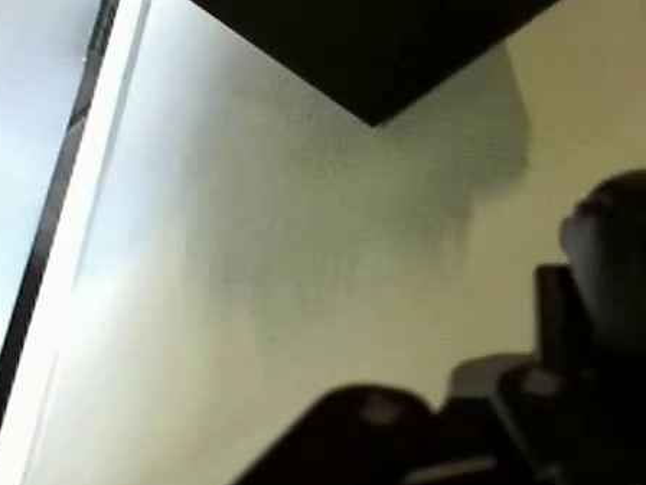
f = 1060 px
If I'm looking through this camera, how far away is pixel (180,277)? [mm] 801
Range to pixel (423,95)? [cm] 63.4
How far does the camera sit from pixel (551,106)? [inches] 21.3
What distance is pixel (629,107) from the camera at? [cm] 49.0
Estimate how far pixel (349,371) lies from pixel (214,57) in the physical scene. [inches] 18.0
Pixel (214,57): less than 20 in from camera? No.
